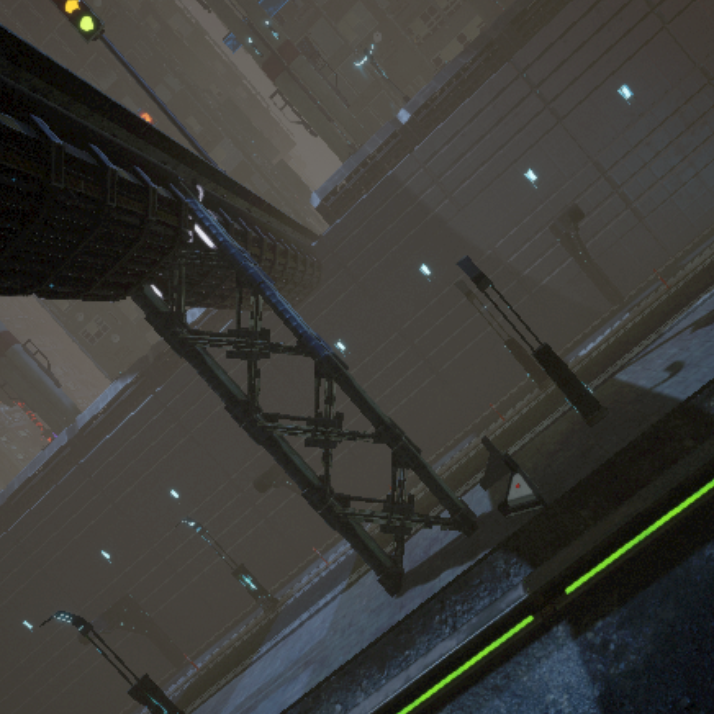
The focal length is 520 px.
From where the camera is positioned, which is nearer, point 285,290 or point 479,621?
point 479,621

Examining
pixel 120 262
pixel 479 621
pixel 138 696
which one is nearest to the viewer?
pixel 479 621

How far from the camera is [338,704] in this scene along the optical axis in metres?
12.0

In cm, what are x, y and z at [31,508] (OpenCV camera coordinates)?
(-1770, 846, 3040)

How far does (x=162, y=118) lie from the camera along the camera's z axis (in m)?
39.6

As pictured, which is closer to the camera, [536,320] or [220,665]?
[220,665]

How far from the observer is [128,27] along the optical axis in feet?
130

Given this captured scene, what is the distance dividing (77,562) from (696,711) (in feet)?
106

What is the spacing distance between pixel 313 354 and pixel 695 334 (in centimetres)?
1015

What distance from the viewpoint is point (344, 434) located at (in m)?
13.5

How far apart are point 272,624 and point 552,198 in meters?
22.5

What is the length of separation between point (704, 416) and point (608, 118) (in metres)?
18.9

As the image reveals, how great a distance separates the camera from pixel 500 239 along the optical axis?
25411 millimetres

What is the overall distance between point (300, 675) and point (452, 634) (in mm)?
5686

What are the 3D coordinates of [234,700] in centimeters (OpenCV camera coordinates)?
(-377, 1082, 1630)

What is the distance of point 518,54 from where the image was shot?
24368 mm

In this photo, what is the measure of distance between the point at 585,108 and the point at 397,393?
1606 centimetres

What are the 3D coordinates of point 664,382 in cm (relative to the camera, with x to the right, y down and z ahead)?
(758, 63, 1217)

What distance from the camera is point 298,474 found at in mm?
13743

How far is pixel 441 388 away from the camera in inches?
1023

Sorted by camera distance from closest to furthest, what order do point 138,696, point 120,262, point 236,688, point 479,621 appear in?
point 479,621
point 120,262
point 138,696
point 236,688

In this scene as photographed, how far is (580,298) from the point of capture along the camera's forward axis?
2468cm

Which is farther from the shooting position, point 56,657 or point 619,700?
point 56,657
